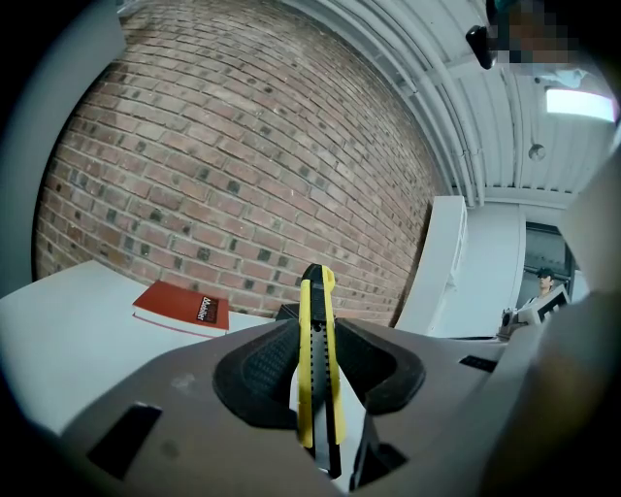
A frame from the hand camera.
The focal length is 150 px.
> Compute the depth of the spot at pixel column 319, row 220 in camera coordinates. A rough figure will do.
approx. 59 cm
> Give the depth of the spot at pixel column 385, row 250 relative to the camera. A rough figure will do.
approx. 85 cm
> Quick one: depth of the spot at pixel column 326, row 200? A rough figure will do.
approx. 59 cm
> Report the depth value at the spot at pixel column 267, row 203. A rough figure will do.
approx. 47 cm
> Determine the distance from the spot at pixel column 319, row 220 to the spot at pixel column 267, row 203. A rough figure will do.
approx. 22 cm
> Check which of the spot at pixel column 252, row 218 and the spot at pixel column 330, row 323 is farther from the camera.
the spot at pixel column 252, row 218
> How far away from the viewer does the spot at pixel column 401, row 248 sit? A rough figure will do.
approx. 95 cm
> What's the distance between the spot at pixel column 330, row 323 and the spot at pixel column 326, row 200? A rough figure will do.
approx. 55 cm
